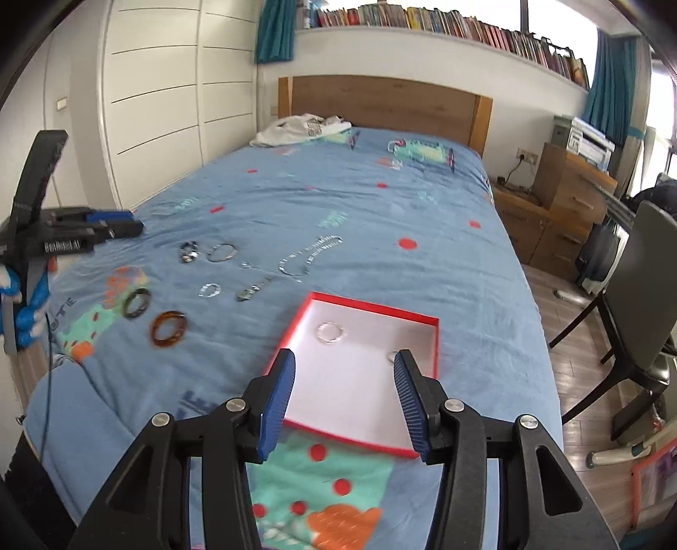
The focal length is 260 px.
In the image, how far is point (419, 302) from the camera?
0.451 meters

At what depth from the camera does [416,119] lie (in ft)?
4.785

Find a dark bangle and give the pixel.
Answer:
(136, 303)

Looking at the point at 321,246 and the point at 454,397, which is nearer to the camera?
the point at 454,397

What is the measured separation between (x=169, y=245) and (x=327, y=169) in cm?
70.3

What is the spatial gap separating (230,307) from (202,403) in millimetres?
178

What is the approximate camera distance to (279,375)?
9.2 cm

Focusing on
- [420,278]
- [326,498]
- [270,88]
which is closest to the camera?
[326,498]

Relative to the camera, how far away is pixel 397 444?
267mm

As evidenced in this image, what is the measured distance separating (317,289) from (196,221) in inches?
17.50

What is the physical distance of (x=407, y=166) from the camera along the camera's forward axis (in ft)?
3.686

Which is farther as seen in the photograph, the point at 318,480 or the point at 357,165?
the point at 357,165

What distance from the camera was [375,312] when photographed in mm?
396

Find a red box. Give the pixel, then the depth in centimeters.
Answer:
[430, 334], 37.8 centimeters

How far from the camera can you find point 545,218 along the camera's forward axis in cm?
124.6

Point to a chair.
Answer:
(635, 305)

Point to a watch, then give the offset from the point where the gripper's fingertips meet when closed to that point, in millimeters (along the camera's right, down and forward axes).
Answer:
[251,290], offset (-169, -33, 322)

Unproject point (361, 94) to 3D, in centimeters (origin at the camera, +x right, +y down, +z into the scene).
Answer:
(11.6, -136.5, 146.0)

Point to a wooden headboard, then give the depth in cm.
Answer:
(385, 101), 144.5 cm

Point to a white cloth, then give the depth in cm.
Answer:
[295, 126], 138.8 cm

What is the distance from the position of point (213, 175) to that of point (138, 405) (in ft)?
3.326

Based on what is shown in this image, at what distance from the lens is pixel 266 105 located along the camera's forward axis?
174.4 centimetres

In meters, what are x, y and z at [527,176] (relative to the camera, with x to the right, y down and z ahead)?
(1.346, -0.825, 1.448)
